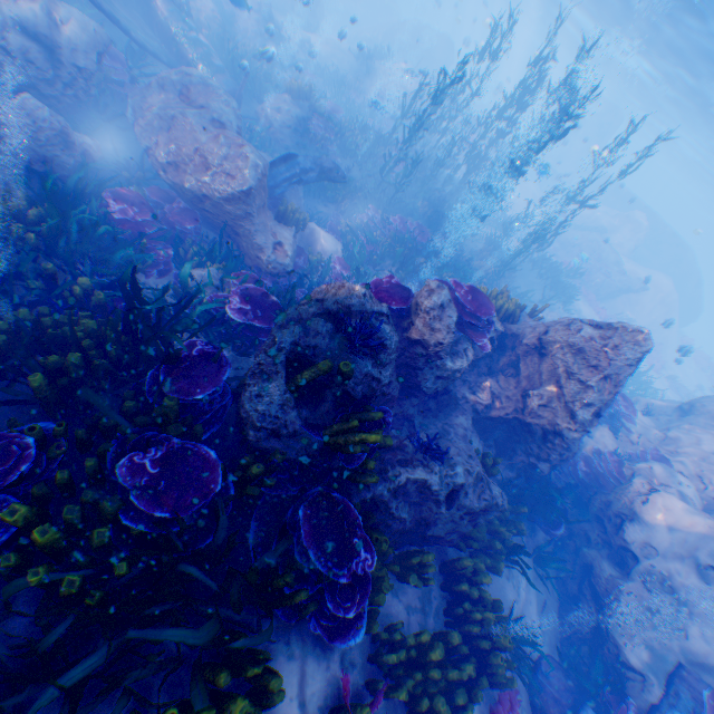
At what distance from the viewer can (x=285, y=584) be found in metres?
3.59

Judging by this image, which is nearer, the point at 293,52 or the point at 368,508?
the point at 368,508

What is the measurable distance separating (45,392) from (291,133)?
1477 cm

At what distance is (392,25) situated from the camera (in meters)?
32.5

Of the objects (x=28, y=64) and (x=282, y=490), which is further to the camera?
(x=28, y=64)

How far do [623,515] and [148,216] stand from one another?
13.1m

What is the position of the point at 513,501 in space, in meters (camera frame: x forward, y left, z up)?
(8.70, -3.82, -3.52)

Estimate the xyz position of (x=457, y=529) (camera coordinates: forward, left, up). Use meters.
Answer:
(5.68, -1.61, -2.74)

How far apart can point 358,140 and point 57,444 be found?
54.9ft

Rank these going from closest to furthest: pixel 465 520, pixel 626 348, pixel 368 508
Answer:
pixel 368 508
pixel 465 520
pixel 626 348

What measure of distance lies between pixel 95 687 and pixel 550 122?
1772 centimetres

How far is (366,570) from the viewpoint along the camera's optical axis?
3994 mm

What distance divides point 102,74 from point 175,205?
4819 millimetres

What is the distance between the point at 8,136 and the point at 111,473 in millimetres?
7683

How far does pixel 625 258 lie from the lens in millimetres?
31016

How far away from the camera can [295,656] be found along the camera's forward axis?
3.81m

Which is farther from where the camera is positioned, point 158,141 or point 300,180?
point 300,180

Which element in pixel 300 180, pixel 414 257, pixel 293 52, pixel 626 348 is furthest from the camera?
pixel 293 52

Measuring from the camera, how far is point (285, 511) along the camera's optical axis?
4.46 m

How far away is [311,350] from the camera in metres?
4.48

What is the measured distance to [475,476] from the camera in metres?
5.59

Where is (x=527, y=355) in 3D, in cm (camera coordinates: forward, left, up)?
(838, -399, 4)

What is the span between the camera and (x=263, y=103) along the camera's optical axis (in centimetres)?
1483
